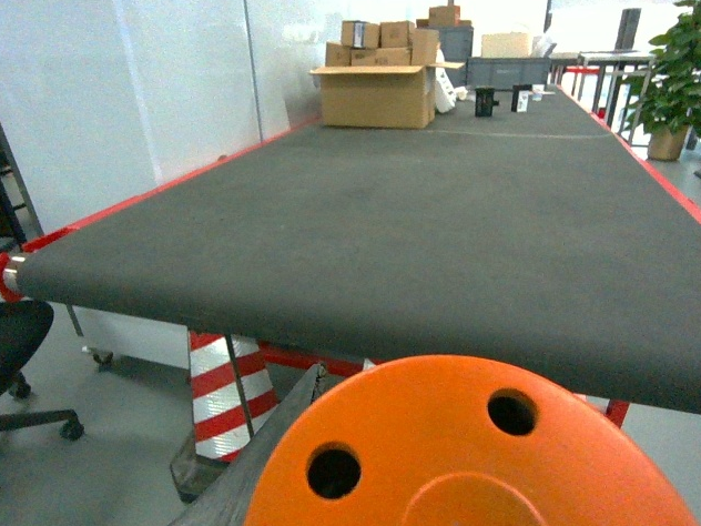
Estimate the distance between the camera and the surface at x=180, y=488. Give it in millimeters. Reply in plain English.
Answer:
The camera sees the surface at x=180, y=488 at a depth of 1206 mm.
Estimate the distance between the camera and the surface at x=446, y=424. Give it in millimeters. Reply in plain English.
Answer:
The camera sees the surface at x=446, y=424 at a depth of 70 mm.
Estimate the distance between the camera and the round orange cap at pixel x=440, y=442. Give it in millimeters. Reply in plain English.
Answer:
The camera sees the round orange cap at pixel x=440, y=442 at a depth of 68 mm.
